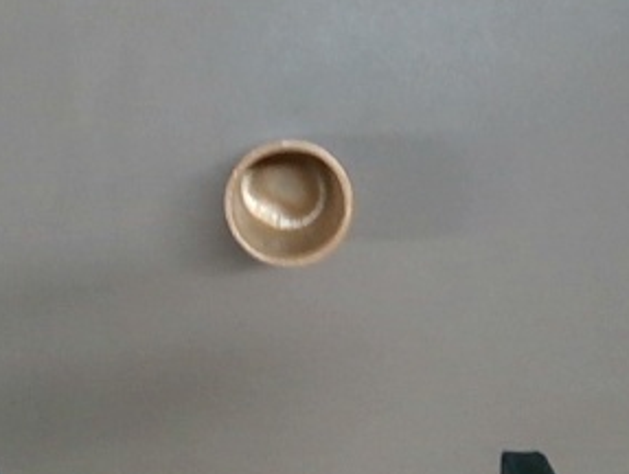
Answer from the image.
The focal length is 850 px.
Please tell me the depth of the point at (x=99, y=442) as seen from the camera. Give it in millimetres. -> ~684 mm
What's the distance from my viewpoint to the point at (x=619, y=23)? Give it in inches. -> ~25.4 in
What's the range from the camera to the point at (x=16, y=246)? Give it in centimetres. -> ~65.6 cm
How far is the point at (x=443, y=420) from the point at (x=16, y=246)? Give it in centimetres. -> ~36.2 cm
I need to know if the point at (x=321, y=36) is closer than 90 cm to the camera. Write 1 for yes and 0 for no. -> 1
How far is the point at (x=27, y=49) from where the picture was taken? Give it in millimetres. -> ~631 mm
